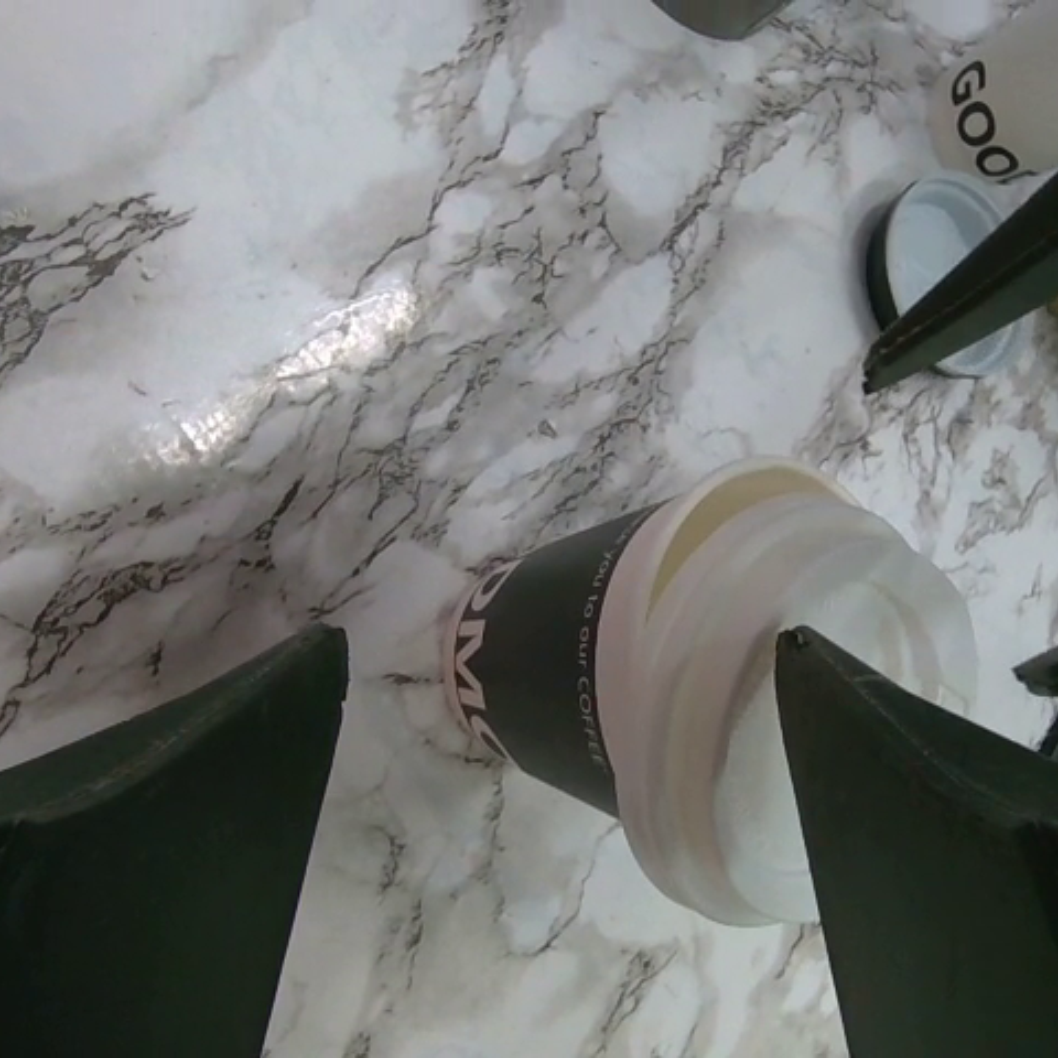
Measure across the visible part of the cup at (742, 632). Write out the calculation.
True size ~ 8.1 cm
Edges: (599, 808), (850, 500)
Size in pixels = sqrt((850 - 599)**2 + (808 - 500)**2) = 397 px
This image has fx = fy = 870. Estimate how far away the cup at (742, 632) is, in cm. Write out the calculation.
Distance = focal length * true size / size in pixels = 870 * 8.1 / 397 = 17.8 cm
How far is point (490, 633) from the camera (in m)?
0.222
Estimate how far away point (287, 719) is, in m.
0.124
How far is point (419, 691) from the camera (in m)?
0.249
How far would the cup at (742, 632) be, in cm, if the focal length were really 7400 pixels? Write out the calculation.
Distance = focal length * true size / size in pixels = 7400 * 8.1 / 397 = 151.0 cm
